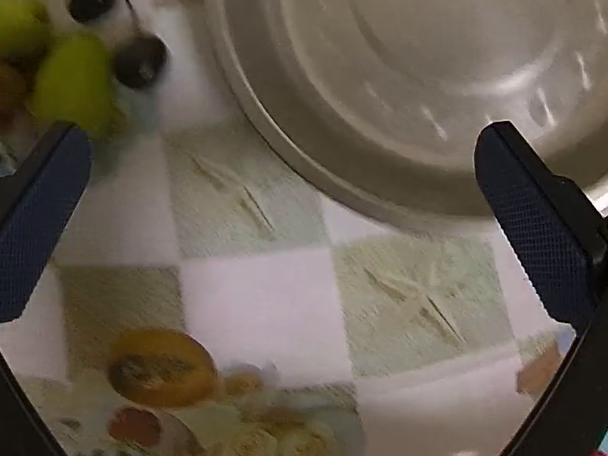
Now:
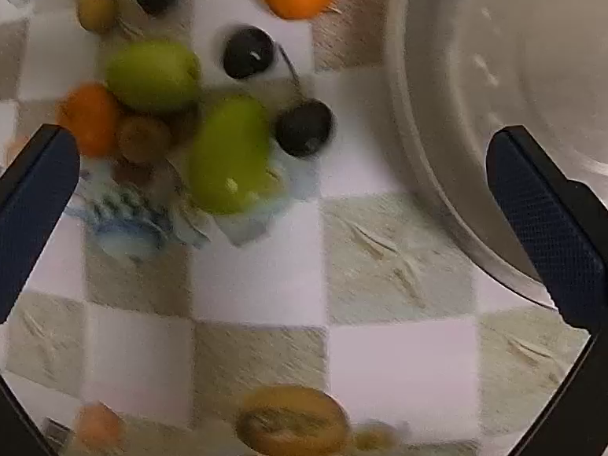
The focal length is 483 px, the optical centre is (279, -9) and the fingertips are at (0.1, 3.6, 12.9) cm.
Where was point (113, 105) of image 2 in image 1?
out of view
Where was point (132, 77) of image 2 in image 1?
out of view
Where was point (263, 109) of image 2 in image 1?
[104, 48]
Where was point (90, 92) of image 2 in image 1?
out of view
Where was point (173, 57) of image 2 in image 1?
[20, 5]
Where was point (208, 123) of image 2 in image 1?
[48, 62]
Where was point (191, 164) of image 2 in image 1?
[36, 101]
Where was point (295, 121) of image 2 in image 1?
[129, 55]
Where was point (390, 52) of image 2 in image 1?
out of view
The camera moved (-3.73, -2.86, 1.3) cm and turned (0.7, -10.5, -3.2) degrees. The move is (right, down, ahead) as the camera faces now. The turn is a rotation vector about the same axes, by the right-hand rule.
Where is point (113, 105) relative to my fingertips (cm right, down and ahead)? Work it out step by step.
In image 1: out of view, so can't triangulate
Estimated depth ≈ 23.3 cm
Right of the camera ≈ -8.5 cm
Down from the camera ≈ 5.9 cm
Offset = (right, down, depth) − fingertips = (-8.5, 5.9, 23.3) − (0.1, 3.6, 12.9) = (-8.6, 2.3, 10.4) cm
Between the fingers? no
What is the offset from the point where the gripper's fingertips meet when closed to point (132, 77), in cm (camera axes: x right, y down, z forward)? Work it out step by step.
In image 1: out of view, so can't triangulate
Estimated depth ≈ 22.5 cm
Right of the camera ≈ -7.2 cm
Down from the camera ≈ 4.2 cm
Offset = (right, down, depth) − fingertips = (-7.2, 4.2, 22.5) − (0.1, 3.6, 12.9) = (-7.3, 0.6, 9.6) cm
Between the fingers? no
